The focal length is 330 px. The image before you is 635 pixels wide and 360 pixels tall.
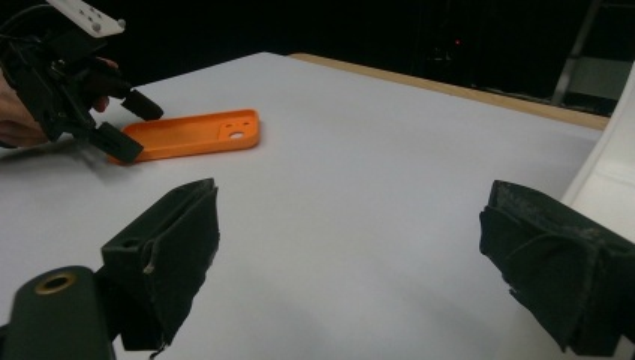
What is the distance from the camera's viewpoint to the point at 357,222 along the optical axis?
240 millimetres

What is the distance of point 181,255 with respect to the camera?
72mm

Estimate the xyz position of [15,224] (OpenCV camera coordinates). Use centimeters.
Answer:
(-23.9, 3.6, 25.7)

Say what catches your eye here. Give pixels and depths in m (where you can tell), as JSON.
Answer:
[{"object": "case", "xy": [195, 135], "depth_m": 0.365}, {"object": "white tray", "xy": [610, 150]}]

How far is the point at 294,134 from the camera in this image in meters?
0.361

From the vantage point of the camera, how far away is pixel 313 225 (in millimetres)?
240

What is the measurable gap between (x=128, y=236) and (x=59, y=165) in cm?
34.7

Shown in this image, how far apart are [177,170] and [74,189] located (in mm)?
90

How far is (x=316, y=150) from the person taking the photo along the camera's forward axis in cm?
32.9

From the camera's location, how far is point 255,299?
0.627ft

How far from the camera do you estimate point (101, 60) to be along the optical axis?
331 millimetres

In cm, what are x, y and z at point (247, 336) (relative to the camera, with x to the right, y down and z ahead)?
(-3.7, 8.4, 17.3)

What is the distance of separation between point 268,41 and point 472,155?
48.68 inches

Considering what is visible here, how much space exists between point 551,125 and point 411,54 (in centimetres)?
130.8

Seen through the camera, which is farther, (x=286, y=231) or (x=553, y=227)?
(x=286, y=231)

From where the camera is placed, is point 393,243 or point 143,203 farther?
point 143,203

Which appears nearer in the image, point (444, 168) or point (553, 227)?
point (553, 227)

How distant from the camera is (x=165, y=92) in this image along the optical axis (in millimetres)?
491
